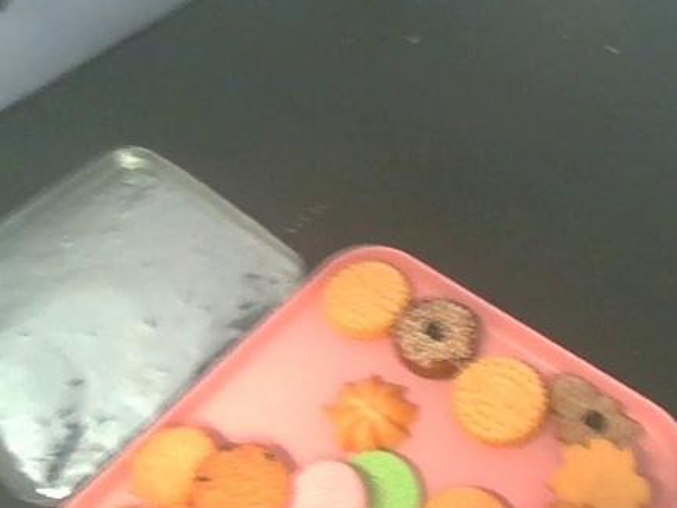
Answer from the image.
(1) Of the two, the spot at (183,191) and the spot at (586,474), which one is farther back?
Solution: Looking at the spot at (183,191) and the spot at (586,474), the one further back is the spot at (183,191).
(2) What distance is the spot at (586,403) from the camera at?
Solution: Relative to the camera, the spot at (586,403) sits at a depth of 31.7 centimetres.
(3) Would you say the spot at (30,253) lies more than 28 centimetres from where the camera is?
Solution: Yes.
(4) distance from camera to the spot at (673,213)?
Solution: The camera sees the spot at (673,213) at a depth of 40.0 centimetres.
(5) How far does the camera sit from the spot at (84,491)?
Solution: The spot at (84,491) has a depth from the camera of 32.5 centimetres.
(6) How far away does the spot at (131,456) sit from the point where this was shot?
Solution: The photo places the spot at (131,456) at a depth of 33.5 centimetres.
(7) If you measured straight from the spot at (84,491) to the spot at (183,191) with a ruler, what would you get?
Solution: The actual distance between the spot at (84,491) and the spot at (183,191) is close to 20.3 centimetres.
